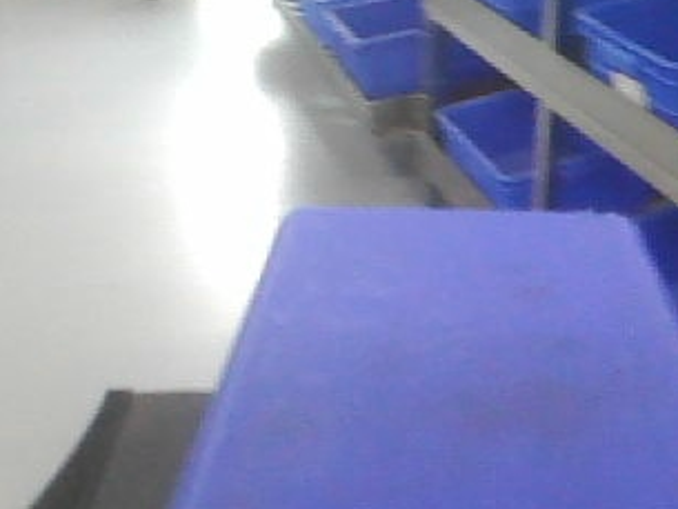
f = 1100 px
How much more distant from the viewpoint is the spot at column 365, row 23 than the spot at column 412, row 425?
1: 2.96 m 2: 1.83 m
1
depth from camera for the spot at column 487, row 121
1: 1.30 m 2: 4.82 m 3: 2.50 m 4: 0.67 m
3
What's the length of the vector from the spot at column 163, row 210 to the spot at column 539, row 25?
1: 1.22 m 2: 2.18 m
1
What's the z-distance of the spot at column 163, row 210 from the camera?
1: 2.86 m 2: 6.17 m 3: 4.20 m 4: 9.06 m
1
Please determine how far apart the spot at column 487, row 121 and the spot at column 412, row 425 are.
1: 1.25 m 2: 2.46 m
2
Need depth of the spot at column 539, row 25 from the camera.
1: 2.87 m 2: 2.00 m
2
Find the depth of the spot at column 467, row 3.
1: 2.24 m 2: 4.77 m
1
